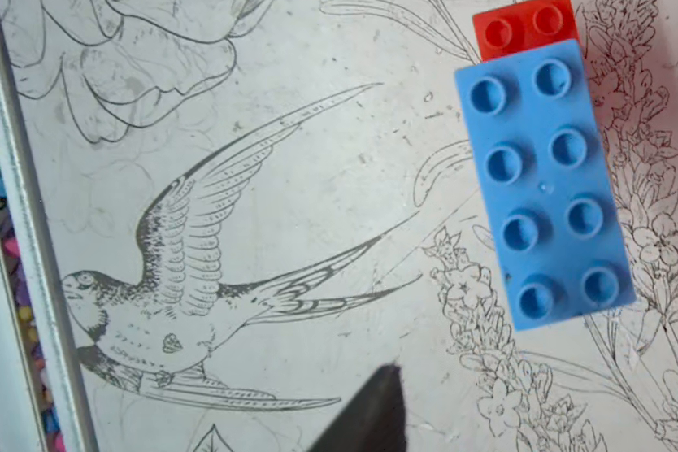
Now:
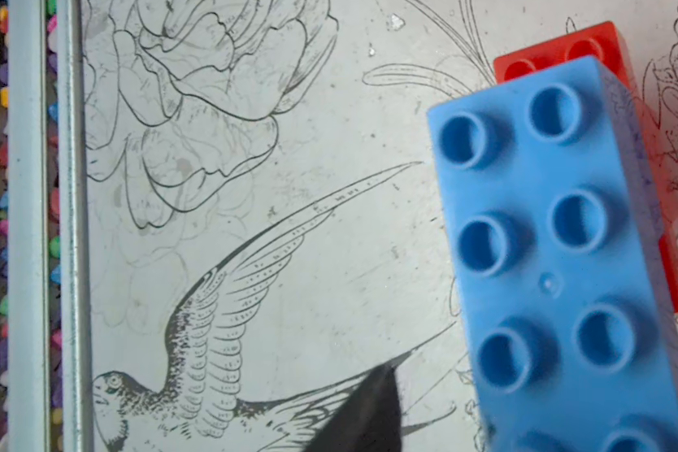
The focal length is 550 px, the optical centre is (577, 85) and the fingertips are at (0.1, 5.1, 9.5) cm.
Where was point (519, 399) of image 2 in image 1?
[528, 256]
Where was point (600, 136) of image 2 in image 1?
[580, 94]
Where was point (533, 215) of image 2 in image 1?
[534, 145]
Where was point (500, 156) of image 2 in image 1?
[510, 106]
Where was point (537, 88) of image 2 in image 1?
[540, 63]
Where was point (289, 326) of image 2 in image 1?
[264, 222]
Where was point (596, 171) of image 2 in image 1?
[578, 117]
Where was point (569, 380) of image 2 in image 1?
[559, 243]
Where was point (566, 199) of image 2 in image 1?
[560, 135]
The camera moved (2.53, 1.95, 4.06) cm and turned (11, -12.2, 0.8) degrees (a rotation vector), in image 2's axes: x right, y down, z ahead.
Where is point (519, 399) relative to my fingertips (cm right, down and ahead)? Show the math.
In image 1: (528, 256)
Lens distortion: small
Corrected for the turn = (528, 256) rotated by (-11, 12.2, -0.8) degrees = (650, 382)
Shift in x = 650 - 519 = 131 px
Pixels from centre = 650 - 577 = 73 px
Depth = (focal length * move right - pixels from centre * move ahead) / shift = (550 * 2.53 - 73 * 4.06) / 131 = (1391.5 - 296.38) / 131 = 1095.12 / 131 = 8.4 cm
Right of the camera ≈ -0.9 cm
Down from the camera ≈ 4.4 cm
Offset = (right, down, depth) - fingertips = (-0.9, 4.4, 8.4) - (0.1, 5.1, 9.5) = (-1.0, -0.7, -1.1) cm
Between the fingers? maybe
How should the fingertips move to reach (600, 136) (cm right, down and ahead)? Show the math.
In image 1: (580, 94)
Lens distortion: small
Corrected for the turn = (580, 94) rotated by (-11, 12.2, -0.8) degrees = (702, 202)
Shift in x = 702 - 600 = 102 px
Pixels from centre = 702 - 577 = 125 px
Depth = (focal length * move right - pixels from centre * move ahead) / shift = (550 * 2.53 - 125 * 4.06) / 102 = (1391.5 - 507.5) / 102 = 884 / 102 = 8.7 cm
Right of the camera = (x - centre x) * depth / focal length = (600 - 577) * 8.7 / 550 = 0.4 cm
Down from the camera = (y - centre y) * depth / focal length = (136 - 85) * 8.7 / 550 = 0.8 cm
Offset = (right, down, depth) - fingertips = (0.4, 0.8, 8.7) - (0.1, 5.1, 9.5) = (0.3, -4.3, -0.8) cm
Between the fingers? no
